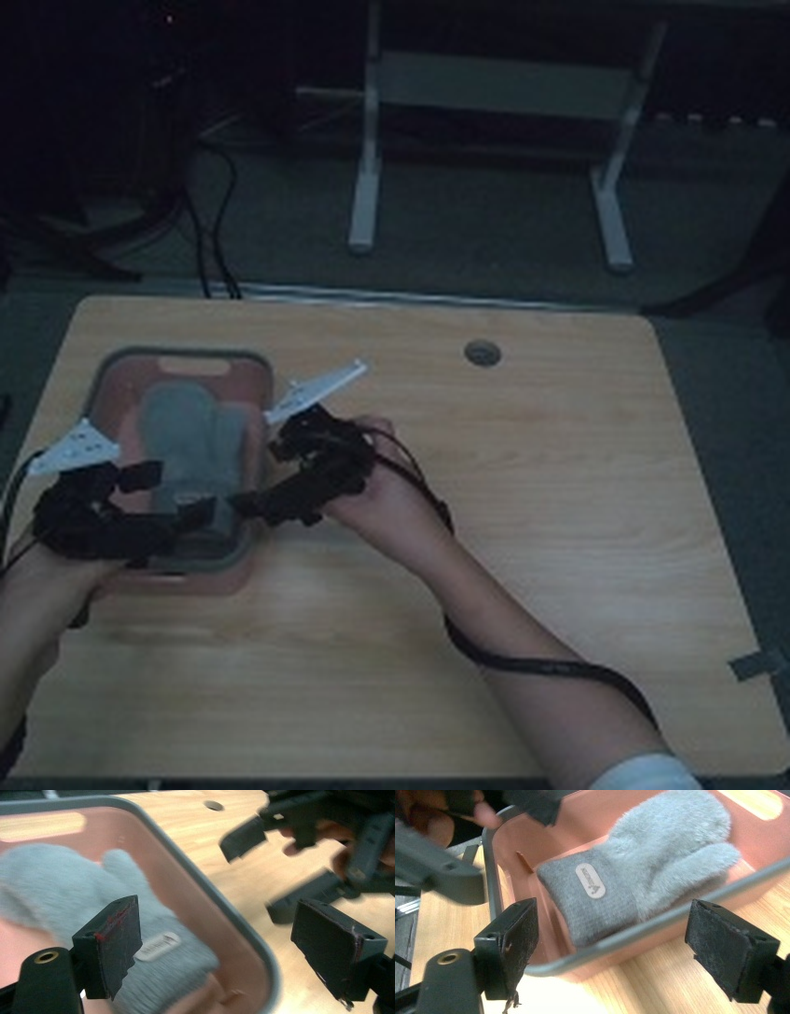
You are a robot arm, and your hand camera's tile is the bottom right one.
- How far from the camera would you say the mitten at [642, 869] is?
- It's about 182 millimeters away.
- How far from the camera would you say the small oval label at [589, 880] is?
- It's about 174 millimeters away.
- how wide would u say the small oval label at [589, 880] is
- Around 17 millimeters across.
